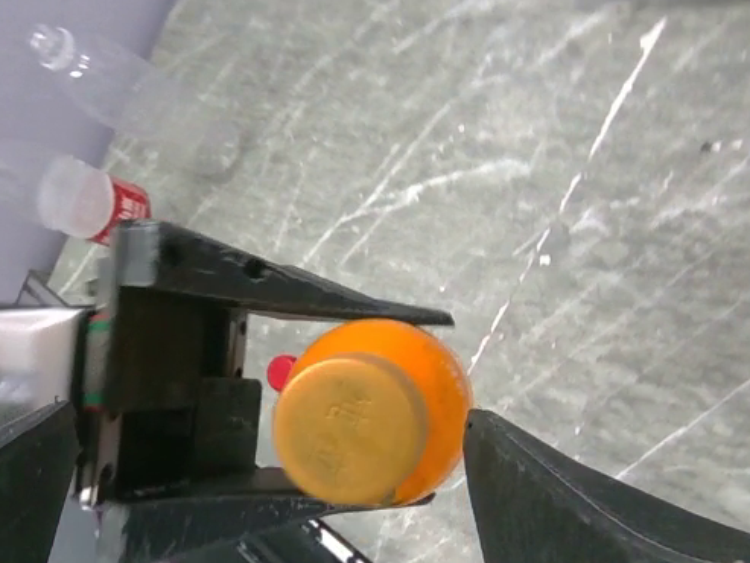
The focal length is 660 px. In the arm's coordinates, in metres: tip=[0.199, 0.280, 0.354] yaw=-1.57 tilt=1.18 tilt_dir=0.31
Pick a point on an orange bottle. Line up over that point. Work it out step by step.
Orange bottle: at (376, 396)
Spot straight below the gripper: (333, 426)
Error right in the picture ≈ 0.011 m
Error up in the picture ≈ 0.008 m
Picture right, in the arm's axes = (cos(yaw), sin(yaw)) = (cos(-1.57), sin(-1.57)) = (0.001, -1.000)
Picture up, in the arm's axes = (-sin(yaw), cos(yaw)) = (1.000, 0.001)
Move = error right · picture right + error up · picture up = 0.011 · (0.001, -1.000) + 0.008 · (1.000, 0.001) = (0.008, -0.011) m
Target = tip + move = (0.199, 0.280) + (0.008, -0.011) = (0.207, 0.269) m
Length of the move = √(0.008² + (-0.011)²) = 0.014 m
Lined up to begin with (within 0.02 m)? 0.014 < 0.02, so yes
